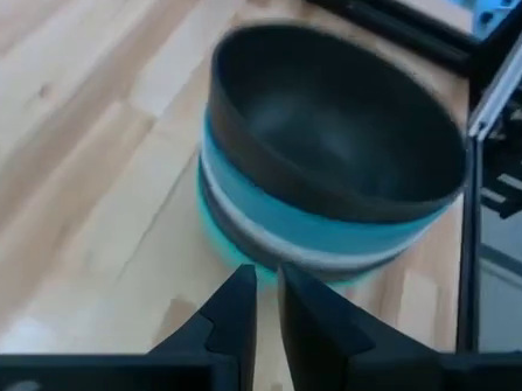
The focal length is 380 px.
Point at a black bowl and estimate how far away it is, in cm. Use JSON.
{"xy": [334, 130], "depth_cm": 26.0}
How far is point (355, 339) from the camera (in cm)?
6.2
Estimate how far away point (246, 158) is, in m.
0.168
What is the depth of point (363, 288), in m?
0.324
